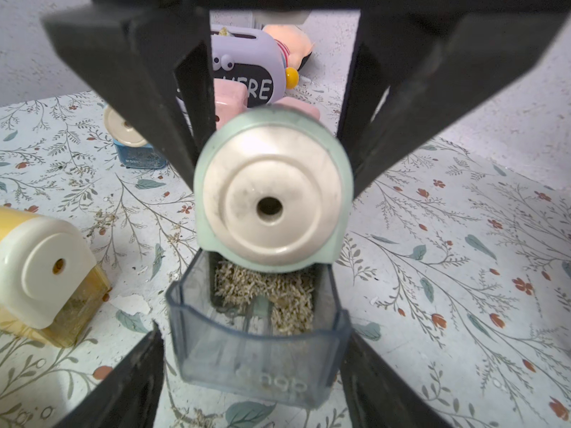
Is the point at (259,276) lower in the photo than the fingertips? no
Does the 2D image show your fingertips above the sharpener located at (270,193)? no
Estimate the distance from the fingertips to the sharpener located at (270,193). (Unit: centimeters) 5.9
